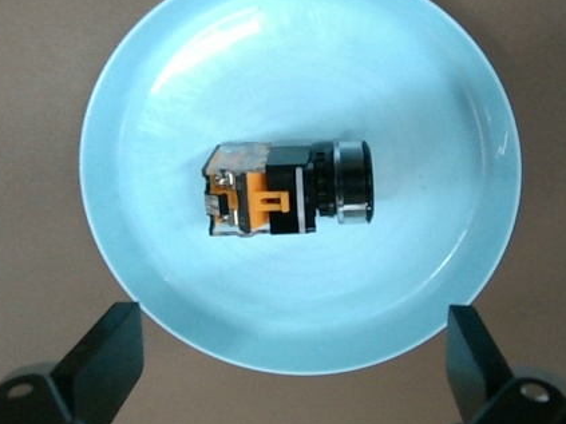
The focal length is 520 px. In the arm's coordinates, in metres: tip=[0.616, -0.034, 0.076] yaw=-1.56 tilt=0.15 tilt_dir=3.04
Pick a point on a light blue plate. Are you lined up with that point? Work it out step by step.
Light blue plate: pixel (283, 50)
Going straight down, the gripper lands at: (307, 230)
Offset right in the image ≈ -0.007 m
Offset up in the image ≈ 0.083 m
Image right, in the arm's axes = (cos(yaw), sin(yaw)) = (cos(-1.56), sin(-1.56)) = (0.011, -1.000)
Image up, in the arm's axes = (-sin(yaw), cos(yaw)) = (1.000, 0.011)
Move = offset right × image right + offset up × image up = -0.007 × (0.011, -1.000) + 0.083 × (1.000, 0.011) = (0.083, 0.008) m
Goal = tip + move = (0.616, -0.034) + (0.083, 0.008) = (0.699, -0.026) m
Length of the move = √(0.083² + 0.008²) = 0.083 m
Lined up (within 0.02 m)? 0.083 ≥ 0.02, so no
